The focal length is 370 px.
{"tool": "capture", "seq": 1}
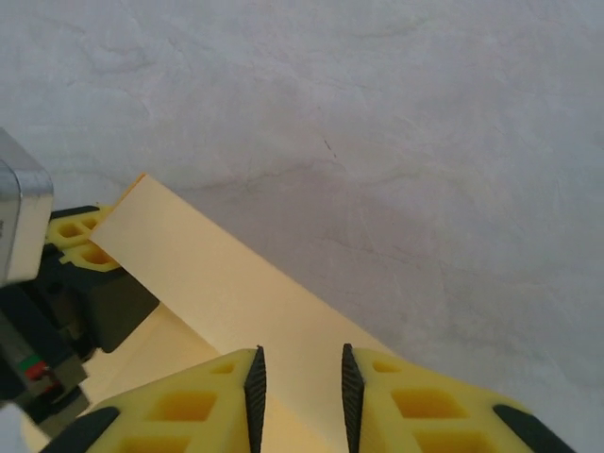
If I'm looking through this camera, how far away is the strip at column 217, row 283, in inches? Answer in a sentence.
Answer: The strip at column 217, row 283 lies at roughly 6.2 inches from the camera.
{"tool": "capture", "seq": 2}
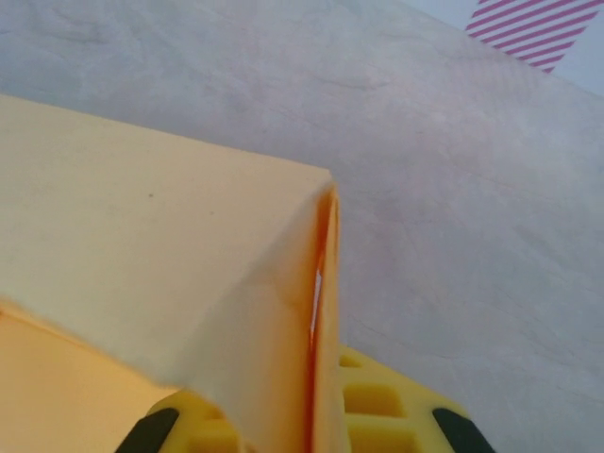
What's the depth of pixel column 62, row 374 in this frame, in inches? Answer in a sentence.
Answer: The range from the camera to pixel column 62, row 374 is 6.7 inches.
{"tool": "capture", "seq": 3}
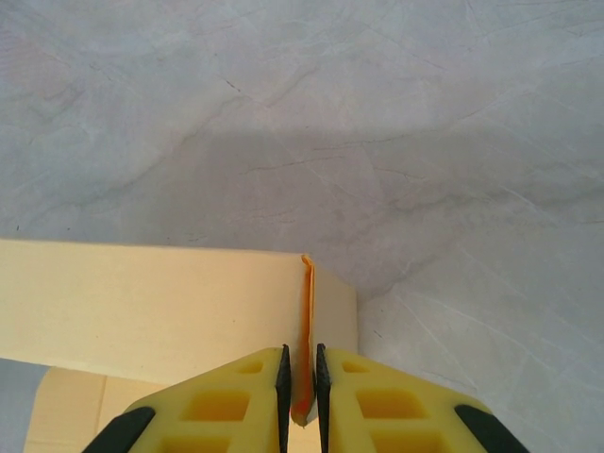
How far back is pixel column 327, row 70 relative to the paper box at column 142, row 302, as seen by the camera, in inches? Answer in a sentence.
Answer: The additional distance from the camera to pixel column 327, row 70, beyond the paper box at column 142, row 302, is 4.8 inches.
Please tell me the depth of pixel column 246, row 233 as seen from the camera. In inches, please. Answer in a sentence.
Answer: Looking through the camera, pixel column 246, row 233 is about 9.1 inches away.
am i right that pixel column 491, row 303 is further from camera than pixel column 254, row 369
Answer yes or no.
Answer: Yes.
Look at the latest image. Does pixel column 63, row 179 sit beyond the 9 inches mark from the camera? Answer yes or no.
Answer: Yes.
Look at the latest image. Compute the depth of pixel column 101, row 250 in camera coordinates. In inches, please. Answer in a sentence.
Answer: In camera coordinates, pixel column 101, row 250 has a depth of 4.7 inches.
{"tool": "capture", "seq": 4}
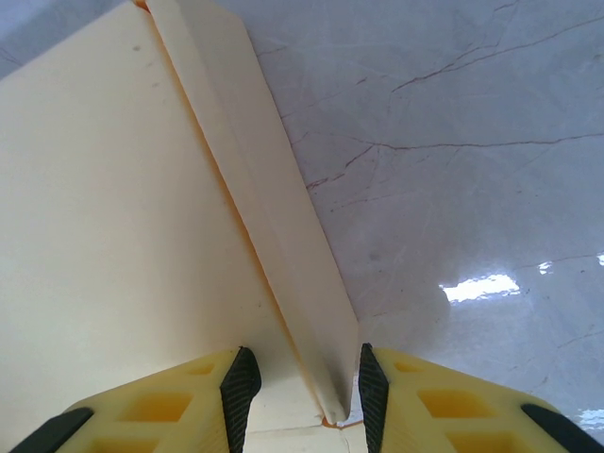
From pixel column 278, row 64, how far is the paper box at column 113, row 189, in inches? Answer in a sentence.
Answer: A string stretched from pixel column 278, row 64 to the paper box at column 113, row 189 would measure 2.2 inches.
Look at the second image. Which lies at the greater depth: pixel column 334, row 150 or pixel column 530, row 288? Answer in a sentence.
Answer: Between pixel column 334, row 150 and pixel column 530, row 288, the one lying at greater depth is pixel column 334, row 150.
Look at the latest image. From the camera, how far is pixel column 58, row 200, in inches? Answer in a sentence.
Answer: Pixel column 58, row 200 lies at roughly 3.5 inches from the camera.
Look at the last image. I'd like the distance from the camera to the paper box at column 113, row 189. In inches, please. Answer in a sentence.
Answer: The paper box at column 113, row 189 sits 3.3 inches from the camera.
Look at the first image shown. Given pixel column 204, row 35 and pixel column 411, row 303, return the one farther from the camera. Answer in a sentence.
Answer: Comparing pixel column 411, row 303 and pixel column 204, row 35, the more distant object is pixel column 204, row 35.
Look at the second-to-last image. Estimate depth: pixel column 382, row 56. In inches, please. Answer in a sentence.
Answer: The image puts pixel column 382, row 56 at a depth of 8.5 inches.
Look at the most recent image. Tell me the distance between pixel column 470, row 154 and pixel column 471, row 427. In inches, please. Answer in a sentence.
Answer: Pixel column 470, row 154 and pixel column 471, row 427 sit about 2.7 inches from each other.
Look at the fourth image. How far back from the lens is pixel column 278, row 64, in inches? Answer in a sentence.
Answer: From where the picture was taken, pixel column 278, row 64 is about 4.1 inches away.
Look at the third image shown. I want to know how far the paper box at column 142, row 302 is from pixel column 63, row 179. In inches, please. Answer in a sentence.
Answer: The estimated distance from pixel column 63, row 179 to the paper box at column 142, row 302 is 11.6 inches.
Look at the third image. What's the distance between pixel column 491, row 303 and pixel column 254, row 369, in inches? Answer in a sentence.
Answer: The distance of pixel column 491, row 303 from pixel column 254, row 369 is about 5.0 inches.
